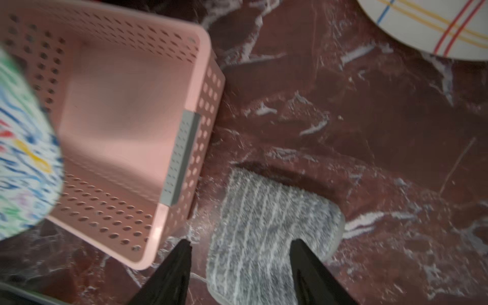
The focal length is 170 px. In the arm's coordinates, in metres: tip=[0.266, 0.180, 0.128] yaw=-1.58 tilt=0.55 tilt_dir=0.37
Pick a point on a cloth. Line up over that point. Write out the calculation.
Cloth: at (263, 211)
Spot straight below the gripper: (259, 205)
Gap right in the image ≈ 0.005 m
Gap up in the image ≈ -0.005 m
Image right, in the arm's axes = (cos(yaw), sin(yaw)) = (cos(-1.58), sin(-1.58)) = (-0.009, -1.000)
Image up, in the arm's axes = (-sin(yaw), cos(yaw)) = (1.000, -0.009)
Move = gap right × image right + gap up × image up = 0.005 × (-0.009, -1.000) + (-0.005) × (1.000, -0.009) = (-0.005, -0.005) m
Goal = tip + move = (0.266, 0.180) + (-0.005, -0.005) = (0.261, 0.175) m
Distance to move = √((-0.005)² + (-0.005)²) = 0.007 m
Already lined up (within 0.02 m)? 0.007 < 0.02, so yes
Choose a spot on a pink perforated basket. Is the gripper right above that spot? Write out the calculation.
Pink perforated basket: at (132, 106)
Spot straight below the gripper: (259, 205)
Gap right in the image ≈ -0.193 m
Gap up in the image ≈ 0.118 m
Image right, in the arm's axes = (cos(yaw), sin(yaw)) = (cos(-1.58), sin(-1.58)) = (-0.009, -1.000)
Image up, in the arm's axes = (-sin(yaw), cos(yaw)) = (1.000, -0.009)
Move = gap right × image right + gap up × image up = -0.193 × (-0.009, -1.000) + 0.118 × (1.000, -0.009) = (0.120, 0.192) m
Goal = tip + move = (0.266, 0.180) + (0.120, 0.192) = (0.386, 0.372) m
Distance to move = √(0.120² + 0.192²) = 0.226 m
Lined up (within 0.02 m)? 0.226 ≥ 0.02, so no
